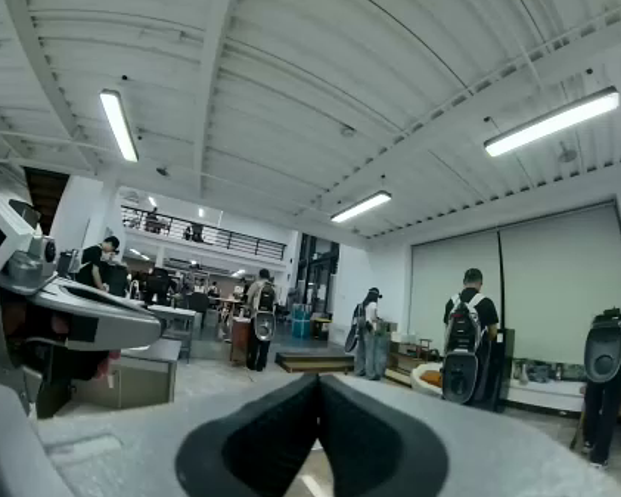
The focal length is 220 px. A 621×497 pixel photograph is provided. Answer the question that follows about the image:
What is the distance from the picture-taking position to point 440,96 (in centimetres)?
161.2

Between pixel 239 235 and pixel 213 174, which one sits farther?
pixel 239 235

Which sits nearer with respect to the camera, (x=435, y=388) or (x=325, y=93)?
(x=325, y=93)

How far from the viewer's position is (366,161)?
274.9 centimetres

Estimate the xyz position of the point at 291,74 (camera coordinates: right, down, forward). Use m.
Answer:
(-0.172, -1.522, 1.674)

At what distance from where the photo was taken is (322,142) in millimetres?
2524

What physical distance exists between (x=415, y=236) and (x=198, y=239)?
18.771 ft

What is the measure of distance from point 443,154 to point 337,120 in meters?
1.322

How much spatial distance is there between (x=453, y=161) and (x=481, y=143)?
42.8 cm

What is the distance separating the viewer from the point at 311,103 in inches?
77.88

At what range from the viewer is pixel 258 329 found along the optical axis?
11.308 ft

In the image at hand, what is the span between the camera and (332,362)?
406.2 cm

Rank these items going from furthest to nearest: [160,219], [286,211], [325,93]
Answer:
[160,219] → [286,211] → [325,93]

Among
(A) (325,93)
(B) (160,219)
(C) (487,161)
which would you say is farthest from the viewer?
(B) (160,219)

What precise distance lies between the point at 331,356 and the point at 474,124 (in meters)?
4.430

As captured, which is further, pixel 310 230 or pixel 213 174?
pixel 310 230

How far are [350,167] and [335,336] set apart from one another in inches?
178.70

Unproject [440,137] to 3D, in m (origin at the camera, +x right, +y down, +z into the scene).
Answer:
(1.264, -1.105, 1.883)

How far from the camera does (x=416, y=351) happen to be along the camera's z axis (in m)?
3.497

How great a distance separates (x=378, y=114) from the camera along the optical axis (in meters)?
1.981

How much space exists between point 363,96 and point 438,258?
11.006 feet

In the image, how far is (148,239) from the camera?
228.25 inches

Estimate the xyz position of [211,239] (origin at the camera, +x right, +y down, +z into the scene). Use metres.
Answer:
(-2.882, -0.280, 6.181)
